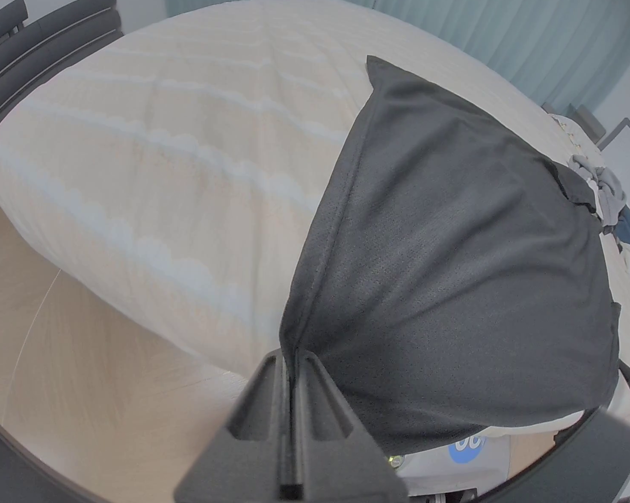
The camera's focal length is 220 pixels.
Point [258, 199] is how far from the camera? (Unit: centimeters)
Around 13.2 centimeters.

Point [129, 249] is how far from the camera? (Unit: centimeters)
Around 10.6 centimeters.

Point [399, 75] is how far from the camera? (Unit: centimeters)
Around 21.4 centimeters.

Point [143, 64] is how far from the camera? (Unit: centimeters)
Around 17.3 centimeters.

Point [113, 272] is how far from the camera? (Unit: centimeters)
Around 10.8 centimeters.

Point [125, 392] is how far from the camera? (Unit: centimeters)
Around 35.4 centimeters.

